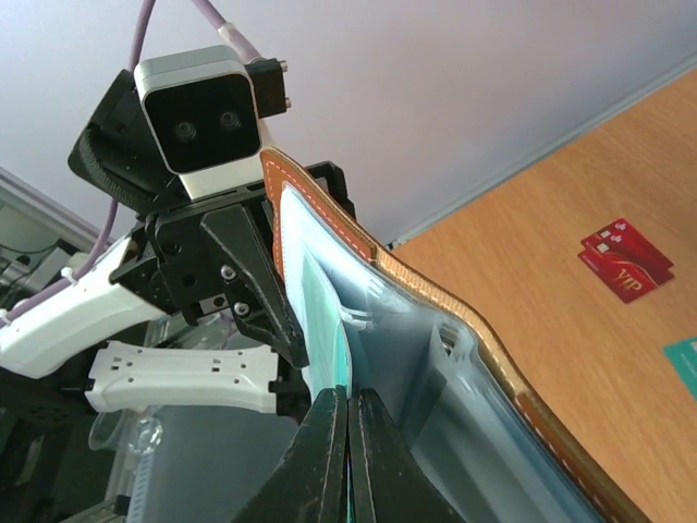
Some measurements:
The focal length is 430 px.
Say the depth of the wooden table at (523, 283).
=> 0.530 m.
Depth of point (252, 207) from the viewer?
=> 0.196 m.
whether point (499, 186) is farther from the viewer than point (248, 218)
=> Yes.
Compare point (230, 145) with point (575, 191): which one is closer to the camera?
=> Point (230, 145).
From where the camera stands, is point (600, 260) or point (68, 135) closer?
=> Point (600, 260).
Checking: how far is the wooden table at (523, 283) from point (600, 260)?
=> 0.088 m.
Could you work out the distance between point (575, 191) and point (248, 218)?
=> 0.514 m.
